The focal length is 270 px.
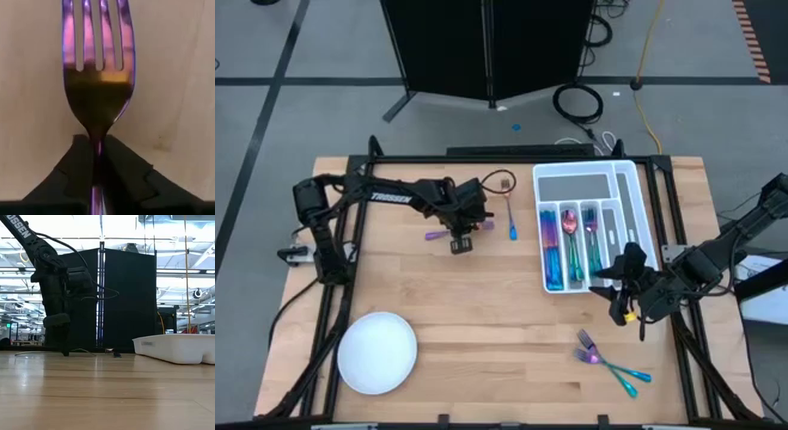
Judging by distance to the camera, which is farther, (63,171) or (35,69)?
(35,69)

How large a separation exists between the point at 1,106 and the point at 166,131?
0.07m

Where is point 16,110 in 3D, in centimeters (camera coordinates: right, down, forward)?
(-4.0, 0.1, 11.2)

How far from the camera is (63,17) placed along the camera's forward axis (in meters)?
0.10

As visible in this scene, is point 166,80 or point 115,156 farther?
point 166,80

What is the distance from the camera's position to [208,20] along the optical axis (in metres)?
0.11

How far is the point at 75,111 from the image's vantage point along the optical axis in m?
0.10

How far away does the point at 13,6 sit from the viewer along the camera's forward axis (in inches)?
4.22

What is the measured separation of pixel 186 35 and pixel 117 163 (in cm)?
6.4

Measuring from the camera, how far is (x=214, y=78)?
0.382ft

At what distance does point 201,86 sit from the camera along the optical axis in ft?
0.38

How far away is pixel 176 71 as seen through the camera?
115 millimetres

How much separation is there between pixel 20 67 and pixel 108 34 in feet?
0.13

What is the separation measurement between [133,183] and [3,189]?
7.2cm

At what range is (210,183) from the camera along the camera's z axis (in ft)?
0.40

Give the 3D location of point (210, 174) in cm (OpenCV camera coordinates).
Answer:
(4.4, 2.9, 12.1)

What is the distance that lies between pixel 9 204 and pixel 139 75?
88 millimetres

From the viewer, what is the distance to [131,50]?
10.0 centimetres

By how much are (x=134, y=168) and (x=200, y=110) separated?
0.178ft

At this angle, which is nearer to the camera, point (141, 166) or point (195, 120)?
point (141, 166)

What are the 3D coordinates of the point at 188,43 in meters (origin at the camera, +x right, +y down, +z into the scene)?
(0.033, -0.027, 0.114)
